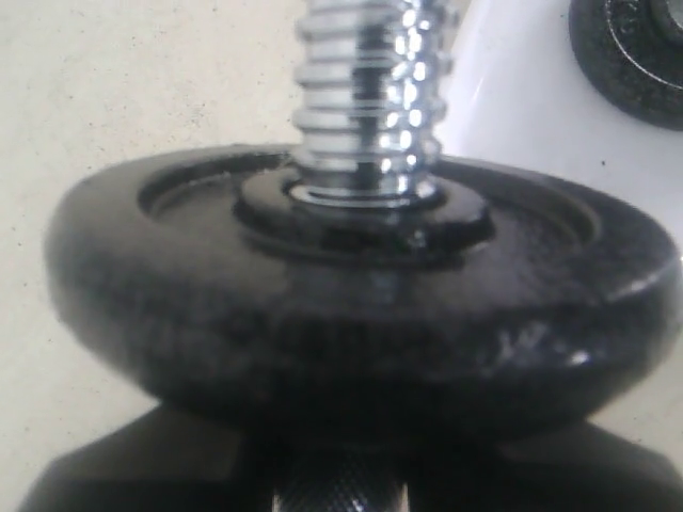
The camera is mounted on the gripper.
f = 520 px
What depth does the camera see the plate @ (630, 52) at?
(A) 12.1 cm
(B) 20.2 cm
(B) 20.2 cm
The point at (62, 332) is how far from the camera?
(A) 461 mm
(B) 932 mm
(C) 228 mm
(C) 228 mm
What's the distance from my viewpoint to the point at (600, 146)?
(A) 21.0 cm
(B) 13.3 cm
(A) 21.0 cm
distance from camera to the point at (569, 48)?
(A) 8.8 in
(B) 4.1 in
(A) 8.8 in
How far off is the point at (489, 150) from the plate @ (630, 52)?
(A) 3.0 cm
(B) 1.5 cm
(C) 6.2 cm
(C) 6.2 cm
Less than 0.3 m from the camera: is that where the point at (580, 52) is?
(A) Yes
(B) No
(A) Yes
